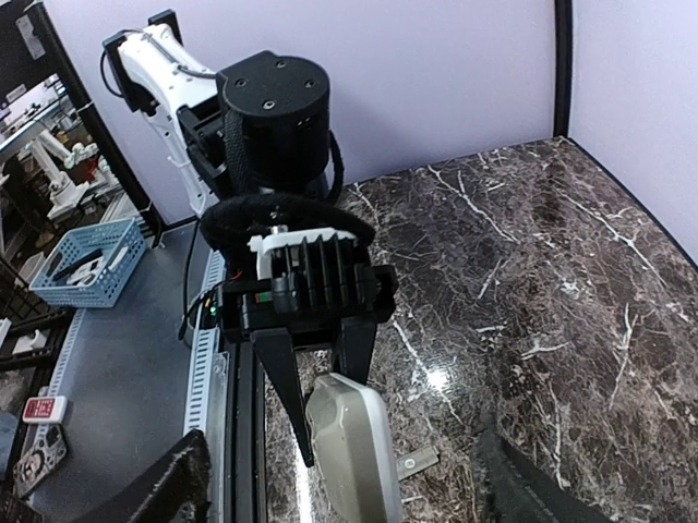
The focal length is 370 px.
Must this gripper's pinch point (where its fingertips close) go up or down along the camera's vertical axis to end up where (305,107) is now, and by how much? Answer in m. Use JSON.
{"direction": "up", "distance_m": 0.128}

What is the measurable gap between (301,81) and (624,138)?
2.323 feet

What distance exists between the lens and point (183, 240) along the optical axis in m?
0.791

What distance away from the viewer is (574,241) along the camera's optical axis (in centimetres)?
52.7

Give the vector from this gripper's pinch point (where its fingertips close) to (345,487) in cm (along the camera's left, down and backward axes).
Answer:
(-0.1, 1.4, -0.2)

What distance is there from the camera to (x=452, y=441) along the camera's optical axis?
0.380 metres

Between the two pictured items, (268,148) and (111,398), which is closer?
(268,148)

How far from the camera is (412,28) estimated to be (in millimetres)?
611

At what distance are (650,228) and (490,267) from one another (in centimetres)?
32.5

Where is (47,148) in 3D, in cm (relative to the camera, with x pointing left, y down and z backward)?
(102.9, -40.2, -99.9)

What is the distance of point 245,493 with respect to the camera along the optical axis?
0.388 metres

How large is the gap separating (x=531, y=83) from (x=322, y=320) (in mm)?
807

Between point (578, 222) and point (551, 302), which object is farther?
point (578, 222)

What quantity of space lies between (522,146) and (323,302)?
2.589ft

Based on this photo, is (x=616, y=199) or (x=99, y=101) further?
(x=99, y=101)

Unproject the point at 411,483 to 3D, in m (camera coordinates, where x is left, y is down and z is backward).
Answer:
(-0.081, 0.244, -0.359)

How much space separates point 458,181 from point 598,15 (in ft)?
1.521

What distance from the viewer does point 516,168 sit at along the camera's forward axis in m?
0.690

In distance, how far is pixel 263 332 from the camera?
0.186 m

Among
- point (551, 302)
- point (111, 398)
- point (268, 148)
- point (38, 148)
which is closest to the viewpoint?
point (268, 148)

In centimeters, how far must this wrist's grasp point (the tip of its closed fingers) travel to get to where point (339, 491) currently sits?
1.8

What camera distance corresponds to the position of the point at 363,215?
2.287 feet

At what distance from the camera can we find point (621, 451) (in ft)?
0.991

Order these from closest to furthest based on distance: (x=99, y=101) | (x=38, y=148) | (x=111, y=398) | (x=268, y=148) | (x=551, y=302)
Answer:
(x=268, y=148) → (x=551, y=302) → (x=111, y=398) → (x=99, y=101) → (x=38, y=148)

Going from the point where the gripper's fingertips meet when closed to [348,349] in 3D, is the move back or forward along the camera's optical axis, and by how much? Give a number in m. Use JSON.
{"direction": "forward", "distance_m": 0.095}

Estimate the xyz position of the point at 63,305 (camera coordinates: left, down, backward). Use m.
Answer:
(0.652, 0.102, -0.717)

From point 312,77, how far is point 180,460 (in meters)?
0.182
